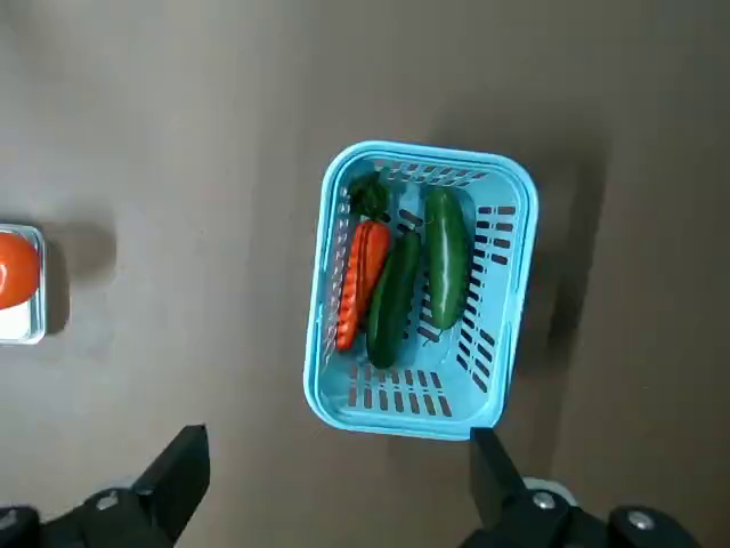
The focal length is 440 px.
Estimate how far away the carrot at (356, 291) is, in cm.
55.3
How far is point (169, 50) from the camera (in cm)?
51.9
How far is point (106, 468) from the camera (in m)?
0.598
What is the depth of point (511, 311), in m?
0.425
